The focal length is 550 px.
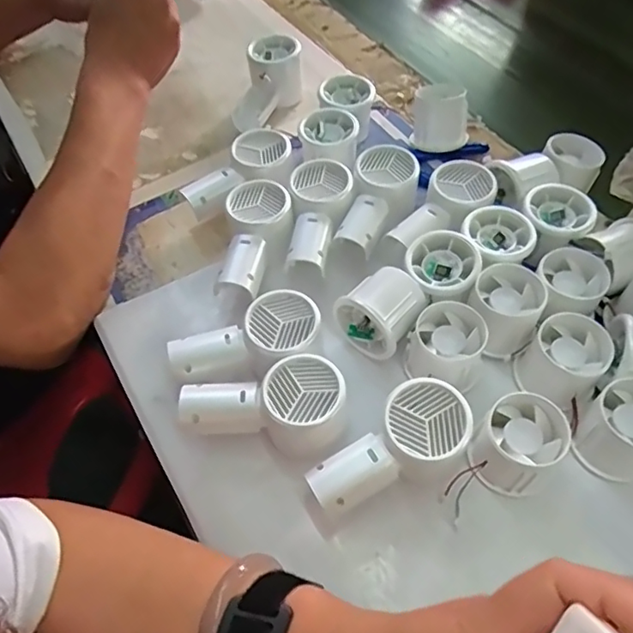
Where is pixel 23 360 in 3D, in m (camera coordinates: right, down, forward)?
(-0.227, 0.034, 0.424)

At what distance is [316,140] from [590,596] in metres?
0.44

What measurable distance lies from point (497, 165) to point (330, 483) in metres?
0.32

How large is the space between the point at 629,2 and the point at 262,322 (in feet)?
2.46

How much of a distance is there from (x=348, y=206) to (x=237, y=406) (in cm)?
20.7

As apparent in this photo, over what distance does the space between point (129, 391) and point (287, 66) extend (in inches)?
15.18

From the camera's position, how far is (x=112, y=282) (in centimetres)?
48.0

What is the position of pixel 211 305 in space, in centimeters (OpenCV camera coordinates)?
(-9.0, -0.9, 47.0)

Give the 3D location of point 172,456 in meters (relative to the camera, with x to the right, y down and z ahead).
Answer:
(-0.107, 0.105, 0.409)

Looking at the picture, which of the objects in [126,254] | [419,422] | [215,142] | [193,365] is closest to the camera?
[419,422]

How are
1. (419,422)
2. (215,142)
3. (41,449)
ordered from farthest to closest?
(41,449) > (215,142) > (419,422)

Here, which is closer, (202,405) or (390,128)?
(202,405)

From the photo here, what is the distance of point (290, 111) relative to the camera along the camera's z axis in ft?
2.04

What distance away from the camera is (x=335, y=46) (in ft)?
2.29

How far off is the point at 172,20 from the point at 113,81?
0.09m

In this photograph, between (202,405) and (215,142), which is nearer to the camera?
(202,405)

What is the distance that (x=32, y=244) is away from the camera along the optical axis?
411mm

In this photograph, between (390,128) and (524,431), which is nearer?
(524,431)

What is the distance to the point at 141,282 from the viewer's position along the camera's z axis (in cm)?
49.1

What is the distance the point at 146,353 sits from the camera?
17.86 inches

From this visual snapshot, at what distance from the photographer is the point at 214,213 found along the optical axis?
50.5 centimetres

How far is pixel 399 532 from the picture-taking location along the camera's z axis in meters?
0.36

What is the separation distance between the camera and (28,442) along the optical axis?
737 millimetres
